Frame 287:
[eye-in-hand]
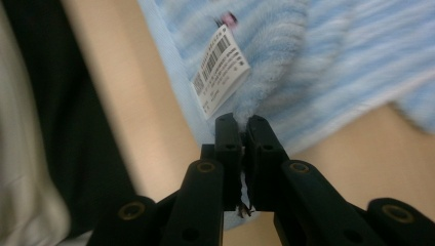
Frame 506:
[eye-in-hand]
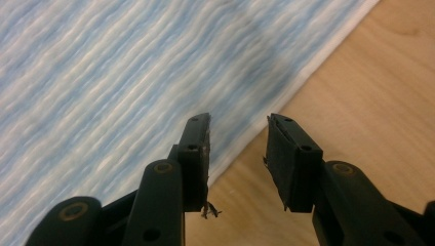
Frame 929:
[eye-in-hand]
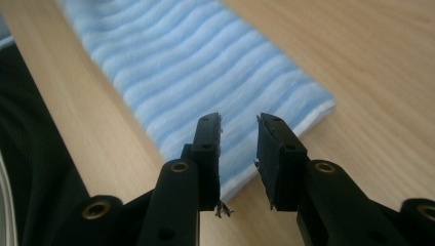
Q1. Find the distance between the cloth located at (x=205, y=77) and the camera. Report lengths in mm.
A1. Its depth is about 211 mm.

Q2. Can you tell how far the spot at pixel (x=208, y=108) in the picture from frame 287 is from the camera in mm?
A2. About 170 mm.

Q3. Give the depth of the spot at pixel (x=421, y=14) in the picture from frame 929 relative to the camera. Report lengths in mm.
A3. 227 mm.

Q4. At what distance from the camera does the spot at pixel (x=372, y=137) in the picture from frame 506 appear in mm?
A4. 149 mm or so.

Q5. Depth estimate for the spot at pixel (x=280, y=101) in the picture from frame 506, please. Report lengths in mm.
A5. The depth is 148 mm.

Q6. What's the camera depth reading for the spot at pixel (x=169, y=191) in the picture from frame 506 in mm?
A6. That's 61 mm.

